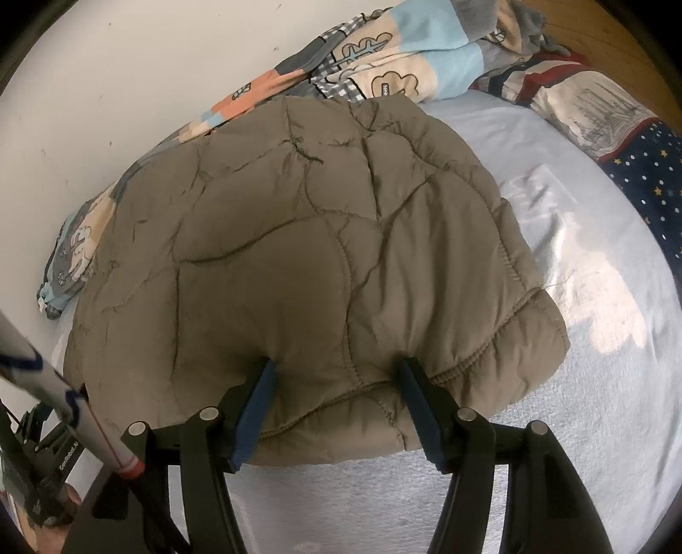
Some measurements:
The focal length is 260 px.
* **lens-to-spot at (223, 220) distance:** 7 inches
* **lens-to-spot at (504, 250) distance:** 5 inches
* **lens-to-spot at (358, 330) distance:** 5 inches
* **lens-to-spot at (314, 382) distance:** 5 inches
* **lens-to-spot at (252, 481) distance:** 6 inches
* **lens-to-spot at (496, 263) distance:** 5 inches
